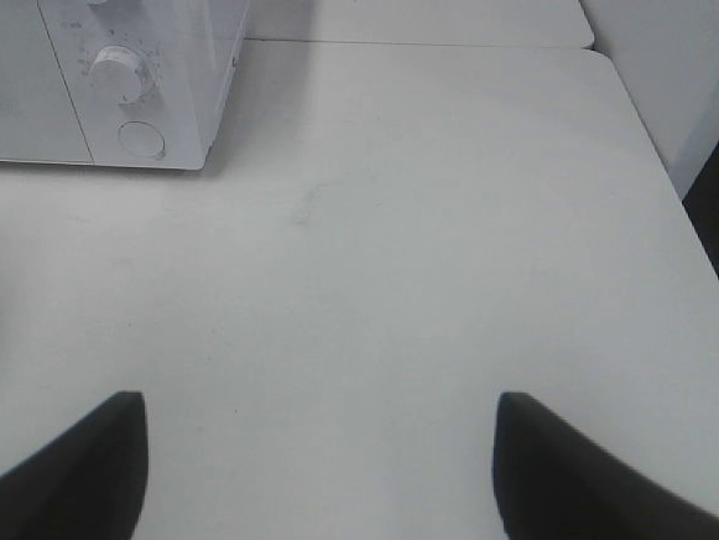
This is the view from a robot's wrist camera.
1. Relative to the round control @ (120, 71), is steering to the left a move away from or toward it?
toward
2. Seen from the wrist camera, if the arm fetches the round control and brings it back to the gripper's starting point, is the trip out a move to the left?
yes
